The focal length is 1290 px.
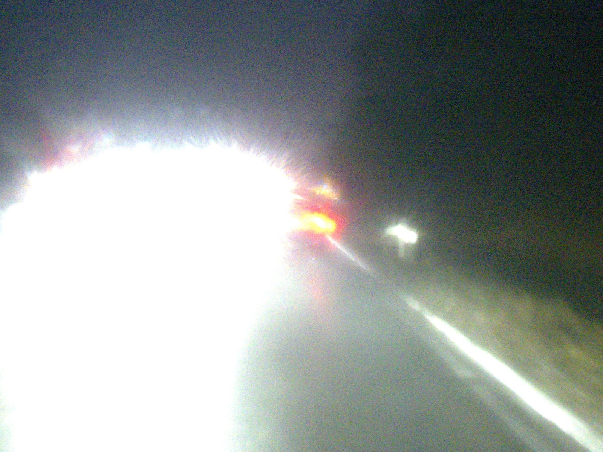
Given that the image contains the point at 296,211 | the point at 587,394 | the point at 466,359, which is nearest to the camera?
the point at 587,394

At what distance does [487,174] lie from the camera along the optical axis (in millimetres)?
53904

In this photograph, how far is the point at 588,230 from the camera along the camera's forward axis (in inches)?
1176

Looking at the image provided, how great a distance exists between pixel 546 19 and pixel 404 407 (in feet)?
95.9

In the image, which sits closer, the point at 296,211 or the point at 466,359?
the point at 466,359

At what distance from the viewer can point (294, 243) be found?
28663mm

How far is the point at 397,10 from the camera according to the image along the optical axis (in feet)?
198

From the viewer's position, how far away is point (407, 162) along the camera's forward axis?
6805cm

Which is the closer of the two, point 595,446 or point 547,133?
point 595,446

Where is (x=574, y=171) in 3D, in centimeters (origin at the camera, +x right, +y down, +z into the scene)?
(748, -149, 3541)

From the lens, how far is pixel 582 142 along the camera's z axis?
122 ft

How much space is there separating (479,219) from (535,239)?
1120cm

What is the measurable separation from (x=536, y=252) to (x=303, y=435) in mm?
26106

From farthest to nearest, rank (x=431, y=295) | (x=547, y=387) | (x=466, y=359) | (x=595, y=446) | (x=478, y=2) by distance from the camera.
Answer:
(x=478, y=2) > (x=431, y=295) > (x=466, y=359) > (x=547, y=387) > (x=595, y=446)

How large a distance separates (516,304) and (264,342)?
324cm

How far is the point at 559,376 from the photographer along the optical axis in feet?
30.9

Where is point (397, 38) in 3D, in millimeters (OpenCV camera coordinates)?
(4403, -8530, 59029)

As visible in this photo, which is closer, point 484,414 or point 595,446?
point 595,446

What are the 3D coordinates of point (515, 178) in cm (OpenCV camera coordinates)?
(890, -196, 5373)

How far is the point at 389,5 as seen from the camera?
198ft

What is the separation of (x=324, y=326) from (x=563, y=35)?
23944mm

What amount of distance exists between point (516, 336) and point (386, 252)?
50.9 feet

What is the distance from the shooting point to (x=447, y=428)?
852 centimetres
